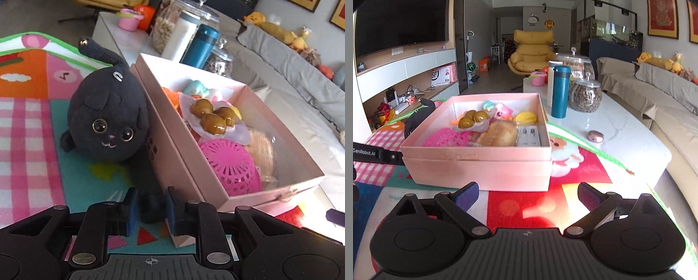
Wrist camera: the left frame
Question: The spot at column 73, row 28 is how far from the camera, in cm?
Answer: 180.5 centimetres

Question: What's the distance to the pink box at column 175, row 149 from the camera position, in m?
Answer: 0.171 metres

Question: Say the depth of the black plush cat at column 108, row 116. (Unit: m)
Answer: 0.157 metres

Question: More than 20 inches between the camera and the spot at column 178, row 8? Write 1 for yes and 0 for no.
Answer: 1

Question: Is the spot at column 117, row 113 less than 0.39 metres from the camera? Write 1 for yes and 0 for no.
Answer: 1

